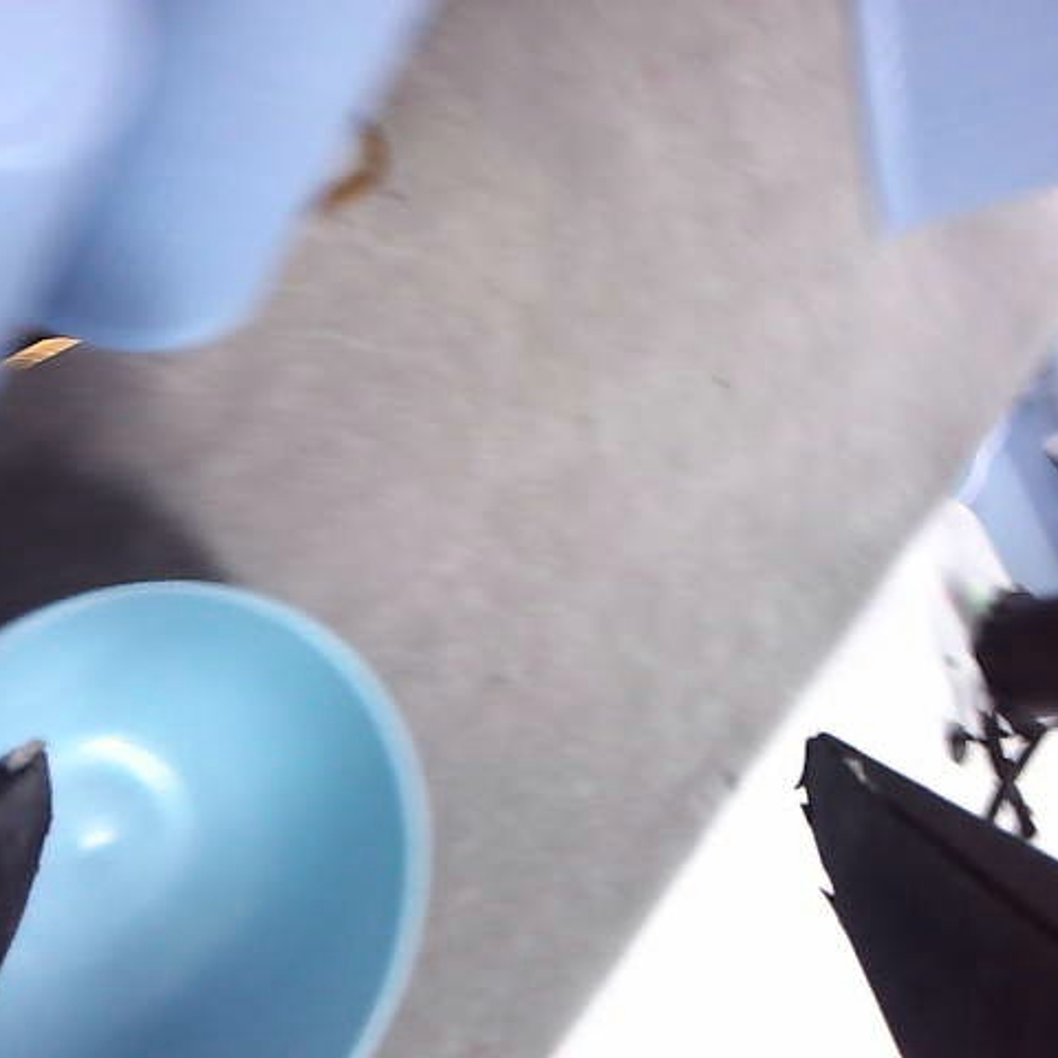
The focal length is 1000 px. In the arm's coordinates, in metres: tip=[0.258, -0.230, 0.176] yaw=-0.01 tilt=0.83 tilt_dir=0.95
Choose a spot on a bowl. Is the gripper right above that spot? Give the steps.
Bowl: pixel (203, 847)
Going straight down, the gripper lands at: (110, 804)
Gap right in the picture ≈ 0.024 m
Gap up in the picture ≈ -0.010 m
Picture right, in the arm's axes = (cos(yaw), sin(yaw)) = (cos(-0.01), sin(-0.01)) = (1.000, -0.010)
Picture up, in the arm's axes = (-sin(yaw), cos(yaw)) = (0.010, 1.000)
Move = gap right × picture right + gap up × picture up = 0.024 × (1.000, -0.010) + (-0.010) × (0.010, 1.000) = (0.024, -0.010) m
Target = tip + move = (0.258, -0.230) + (0.024, -0.010) = (0.282, -0.240) m
Length of the move = √(0.024² + (-0.010)²) = 0.026 m
Lined up (within 0.02 m)? 0.026 ≥ 0.02, so no
